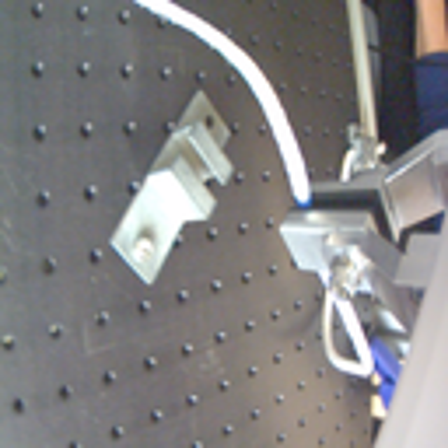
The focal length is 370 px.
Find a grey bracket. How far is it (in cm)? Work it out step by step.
Position in the image: (173, 194)
Opposite edges: (151, 174), (211, 210)
Size in pixels = √((211 - 151)² + (210 - 174)²) = 70 px
Real size ≈ 3.6 cm
Distance = focal length · real size / size in pixels = 370 · 3.6 / 70 = 19.0 cm
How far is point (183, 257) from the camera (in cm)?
21.9
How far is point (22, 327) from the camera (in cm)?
16.3
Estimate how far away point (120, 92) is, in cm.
19.6
